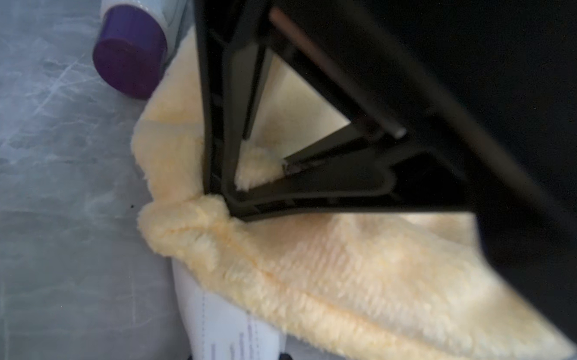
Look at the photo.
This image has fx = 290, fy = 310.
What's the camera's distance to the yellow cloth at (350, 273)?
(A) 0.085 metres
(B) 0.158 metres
(A)
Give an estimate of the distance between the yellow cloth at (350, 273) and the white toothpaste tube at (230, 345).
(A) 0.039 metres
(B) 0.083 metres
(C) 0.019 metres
(A)
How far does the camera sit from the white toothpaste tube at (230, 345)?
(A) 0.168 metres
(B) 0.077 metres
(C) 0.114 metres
(B)
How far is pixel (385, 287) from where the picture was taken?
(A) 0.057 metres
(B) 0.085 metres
(B)
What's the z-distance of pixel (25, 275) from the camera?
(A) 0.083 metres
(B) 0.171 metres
(A)
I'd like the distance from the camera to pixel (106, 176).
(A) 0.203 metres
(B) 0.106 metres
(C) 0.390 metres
(B)
